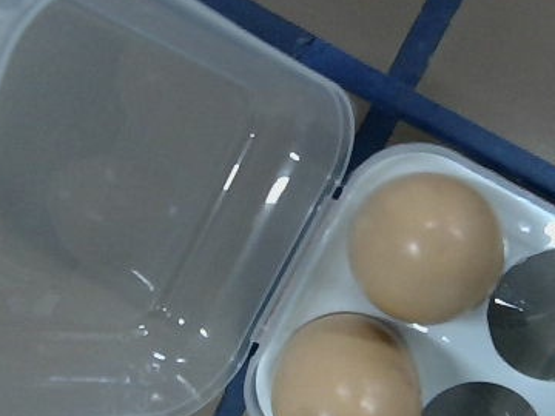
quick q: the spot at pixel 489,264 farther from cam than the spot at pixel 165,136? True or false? false
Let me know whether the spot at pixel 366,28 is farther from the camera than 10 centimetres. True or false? true
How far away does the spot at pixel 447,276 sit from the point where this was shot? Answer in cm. 17.2 centimetres
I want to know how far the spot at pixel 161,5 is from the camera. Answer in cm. 22.7 centimetres
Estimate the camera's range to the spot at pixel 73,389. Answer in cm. 24.2 centimetres
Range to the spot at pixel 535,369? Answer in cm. 20.7 centimetres
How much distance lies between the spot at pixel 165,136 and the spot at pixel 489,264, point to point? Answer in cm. 11.2 centimetres
